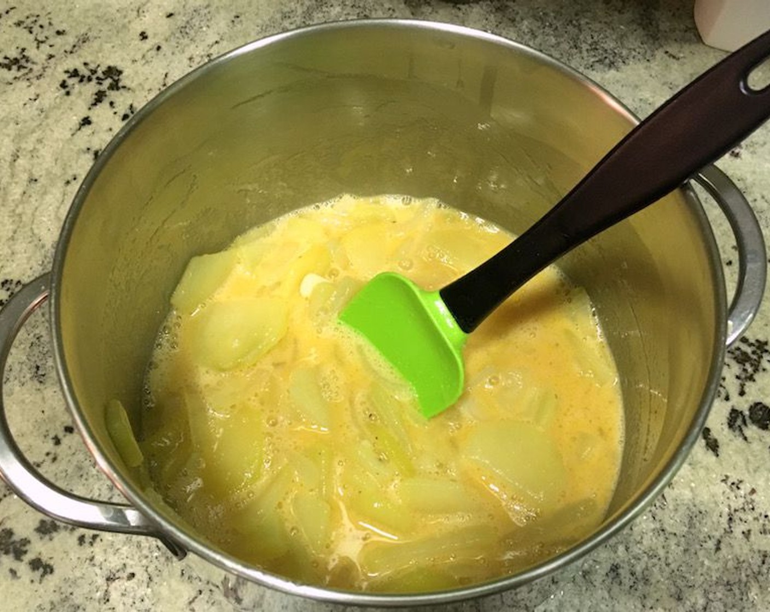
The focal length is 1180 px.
<question>Let's figure out how wide the pot rim is. (in cm)</question>
<answer>21.4 cm</answer>
<question>Which of the pot rim and the green spatula head is the camera farther from?</question>
<answer>the green spatula head</answer>
